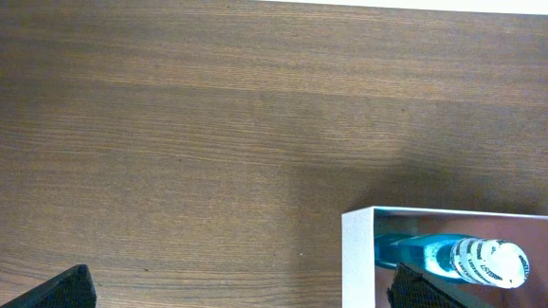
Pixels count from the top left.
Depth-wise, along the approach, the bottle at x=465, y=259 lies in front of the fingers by 0.10 meters.
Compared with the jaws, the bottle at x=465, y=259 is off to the right.
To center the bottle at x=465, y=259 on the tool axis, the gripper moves 0.16 meters right and 0.09 meters down.
